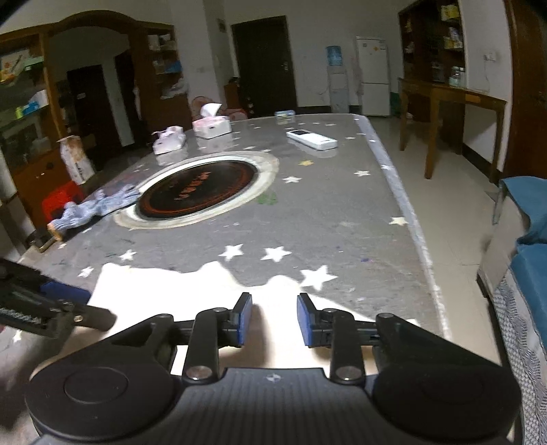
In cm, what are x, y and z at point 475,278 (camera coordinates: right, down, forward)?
(97.2, 19.9, 92.4)

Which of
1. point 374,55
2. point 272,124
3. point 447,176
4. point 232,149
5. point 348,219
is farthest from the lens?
point 374,55

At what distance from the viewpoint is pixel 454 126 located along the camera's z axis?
2.061m

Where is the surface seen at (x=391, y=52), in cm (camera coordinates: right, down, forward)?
(206.6, -320.8, 320.6)

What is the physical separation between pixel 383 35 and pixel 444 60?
170.3cm

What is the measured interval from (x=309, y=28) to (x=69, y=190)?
4387 millimetres

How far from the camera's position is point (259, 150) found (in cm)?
54.5

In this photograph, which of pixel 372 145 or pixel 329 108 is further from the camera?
pixel 329 108

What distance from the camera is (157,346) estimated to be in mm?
65

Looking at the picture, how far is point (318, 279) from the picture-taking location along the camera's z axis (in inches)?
8.45

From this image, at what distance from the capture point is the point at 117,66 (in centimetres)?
324.3

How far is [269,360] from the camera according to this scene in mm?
131

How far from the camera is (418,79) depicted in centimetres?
314.0

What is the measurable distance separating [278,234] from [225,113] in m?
3.909

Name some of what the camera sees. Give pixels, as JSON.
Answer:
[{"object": "garment", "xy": [191, 284]}]

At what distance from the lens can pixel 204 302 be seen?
0.556 ft

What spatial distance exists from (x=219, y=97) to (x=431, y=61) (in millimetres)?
3618

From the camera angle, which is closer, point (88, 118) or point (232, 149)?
point (232, 149)
